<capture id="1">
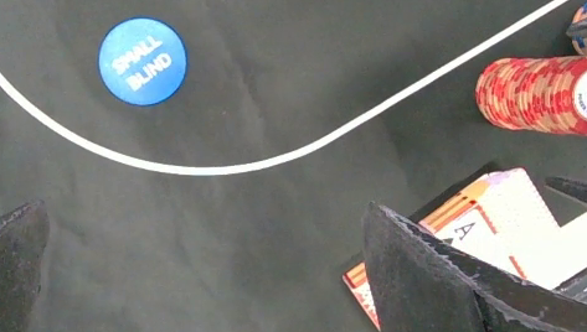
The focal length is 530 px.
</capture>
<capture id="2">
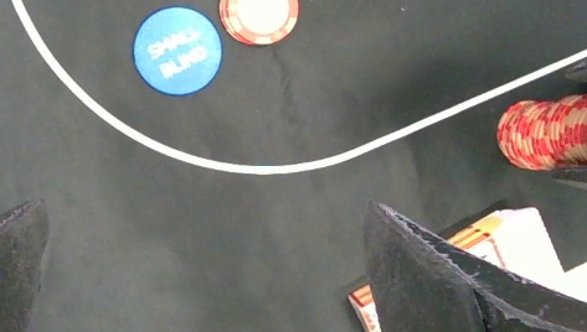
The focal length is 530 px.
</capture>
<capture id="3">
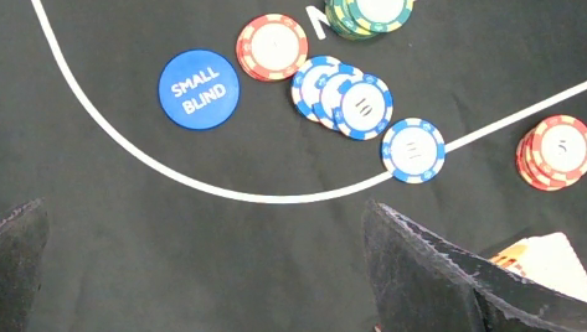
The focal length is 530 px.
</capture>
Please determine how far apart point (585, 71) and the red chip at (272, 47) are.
The direct distance between point (585, 71) and the red chip at (272, 47) works out to 20.4 centimeters.

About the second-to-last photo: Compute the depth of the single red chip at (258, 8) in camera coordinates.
The camera depth at the single red chip at (258, 8) is 28.9 centimeters.

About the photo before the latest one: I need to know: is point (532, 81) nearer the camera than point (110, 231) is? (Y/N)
N

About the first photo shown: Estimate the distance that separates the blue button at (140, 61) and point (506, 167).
The vector from the blue button at (140, 61) to point (506, 167) has a length of 23.4 centimeters.

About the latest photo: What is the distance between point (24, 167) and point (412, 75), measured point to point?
Point (412, 75) lies at a distance from point (24, 167) of about 24.4 centimeters.

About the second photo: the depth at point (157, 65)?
The range from the camera to point (157, 65) is 28.6 centimeters.

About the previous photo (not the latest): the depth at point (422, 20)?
Point (422, 20) lies at roughly 32.5 centimeters from the camera.

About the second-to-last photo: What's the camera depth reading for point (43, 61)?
Point (43, 61) is at a depth of 27.3 centimeters.

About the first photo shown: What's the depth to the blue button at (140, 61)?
The camera's distance to the blue button at (140, 61) comes out to 28.8 centimeters.

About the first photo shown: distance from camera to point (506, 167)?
Point (506, 167) lies at roughly 34.9 centimeters from the camera.

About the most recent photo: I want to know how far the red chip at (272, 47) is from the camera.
The camera sees the red chip at (272, 47) at a depth of 31.6 centimeters.

